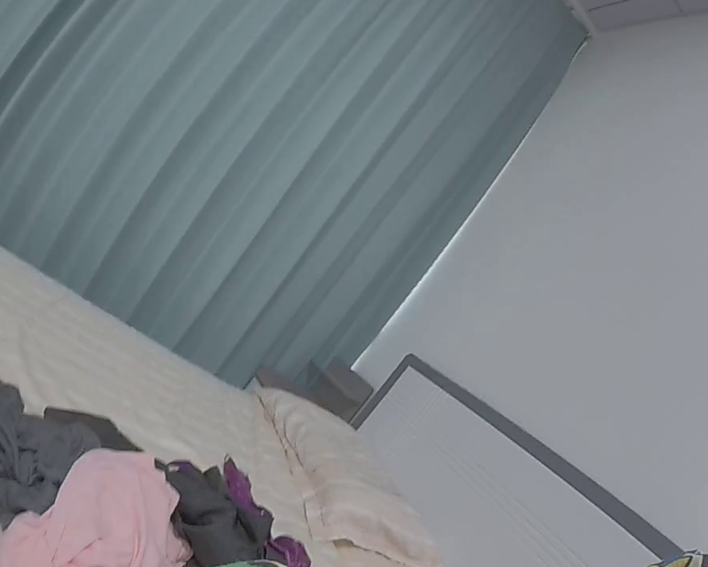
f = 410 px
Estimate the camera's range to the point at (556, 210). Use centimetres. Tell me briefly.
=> Estimated at 155 centimetres.
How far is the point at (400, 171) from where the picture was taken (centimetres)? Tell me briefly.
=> Roughly 178 centimetres from the viewpoint.
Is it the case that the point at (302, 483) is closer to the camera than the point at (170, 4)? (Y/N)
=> Y
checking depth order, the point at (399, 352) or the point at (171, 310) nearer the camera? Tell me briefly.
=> The point at (171, 310), it seems.
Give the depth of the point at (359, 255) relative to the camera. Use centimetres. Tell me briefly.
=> Its depth is about 178 centimetres.
